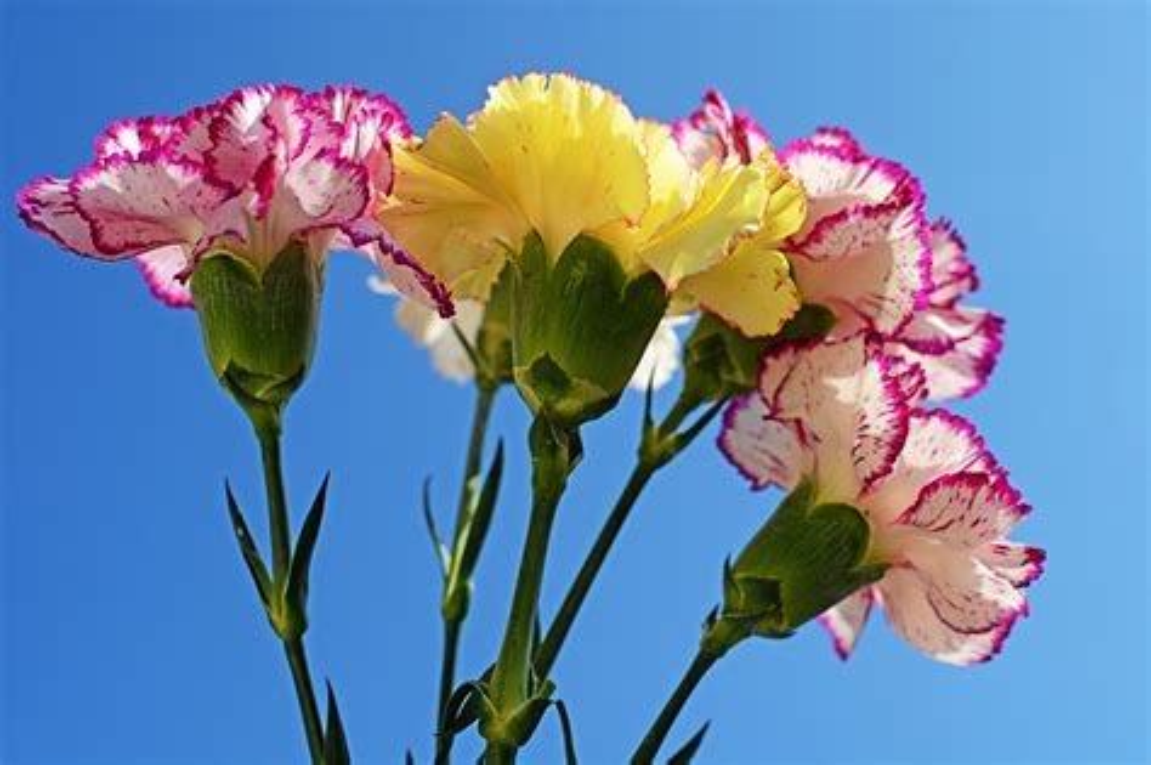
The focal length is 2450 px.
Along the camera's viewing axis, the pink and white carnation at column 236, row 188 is 30.8 cm out.
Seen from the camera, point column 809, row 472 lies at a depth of 33.7 cm.
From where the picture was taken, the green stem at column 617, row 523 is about 33.9 cm away.
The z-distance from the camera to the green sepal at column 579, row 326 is 30.8 cm.
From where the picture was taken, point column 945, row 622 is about 33.8 cm away.
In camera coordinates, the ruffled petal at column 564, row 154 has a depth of 30.7 cm.
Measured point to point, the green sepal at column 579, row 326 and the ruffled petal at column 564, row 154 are 2.2 cm apart.
